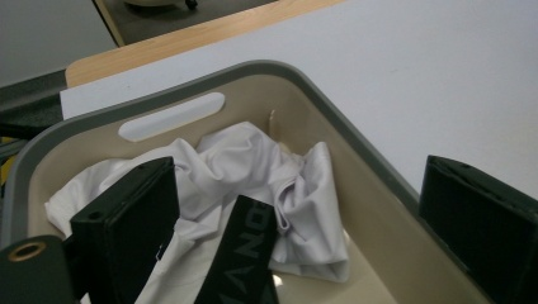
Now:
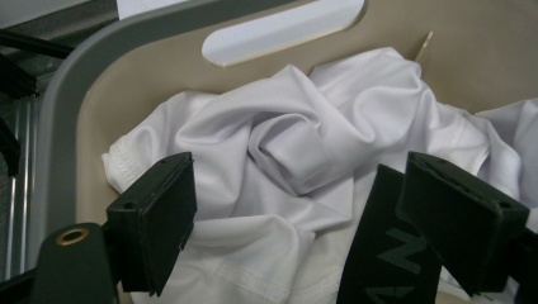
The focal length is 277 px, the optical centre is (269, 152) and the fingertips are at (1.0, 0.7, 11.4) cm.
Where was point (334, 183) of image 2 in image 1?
[210, 209]
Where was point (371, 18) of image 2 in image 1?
[231, 105]
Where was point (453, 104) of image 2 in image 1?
[297, 152]
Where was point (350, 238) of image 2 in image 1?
[218, 243]
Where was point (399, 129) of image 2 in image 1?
[243, 171]
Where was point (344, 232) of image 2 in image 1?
[214, 240]
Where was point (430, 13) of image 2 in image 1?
[268, 100]
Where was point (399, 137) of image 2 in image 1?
[243, 176]
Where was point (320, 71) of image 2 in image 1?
[206, 139]
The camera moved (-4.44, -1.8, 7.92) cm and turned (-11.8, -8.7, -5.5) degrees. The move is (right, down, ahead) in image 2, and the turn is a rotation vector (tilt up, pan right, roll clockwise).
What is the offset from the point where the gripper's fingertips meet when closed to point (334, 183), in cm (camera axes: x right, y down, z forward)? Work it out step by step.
Same point in image 1: (210, 209)
Lens distortion: small
Without the rotation = (210, 209) rotated by (11.8, 8.7, 5.5) degrees = (251, 147)
Parallax in x = 251 - 334 = -83 px
Pixels from centre = 251 - 269 = -18 px
Depth = (focal length × move right - pixels from centre × move ahead) / parallax = (277 × (-4.44) - (-18) × 7.92) / (-83) = (-1229.88 - (-142.56)) / (-83) = -1087.32 / (-83) = 13.1 cm
Right of the camera = (x - centre x) × depth / focal length = (334 - 269) × 13.1 / 277 = 3.1 cm
Down from the camera = (y - centre y) × depth / focal length = (183 - 152) × 13.1 / 277 = 1.5 cm
Offset = (right, down, depth) - fingertips = (3.1, 1.5, 13.1) - (1.0, 0.7, 11.4) = (2.1, 0.8, 1.7) cm
Would the fingertips close on that exact spot? maybe
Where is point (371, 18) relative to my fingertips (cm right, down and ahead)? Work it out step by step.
Same point in image 1: (231, 105)
Lens distortion: small
Without the rotation = (231, 105) rotated by (11.8, 8.7, 5.5) degrees = (280, 42)
Parallax in x = 280 - 371 = -91 px
Pixels from centre = 280 - 269 = 11 px
Depth = (focal length × move right - pixels from centre × move ahead) / parallax = (277 × (-4.44) - 11 × 7.92) / (-91) = (-1229.88 - 87.12) / (-91) = -1317 / (-91) = 14.5 cm
Right of the camera = (x - centre x) × depth / focal length = (371 - 269) × 14.5 / 277 = 5.3 cm
Down from the camera = (y - centre y) × depth / focal length = (18 - 152) × 14.5 / 277 = -7.0 cm
Offset = (right, down, depth) - fingertips = (5.3, -7.0, 14.5) - (1.0, 0.7, 11.4) = (4.3, -7.7, 3.1) cm
Would the fingertips close on that exact spot? no
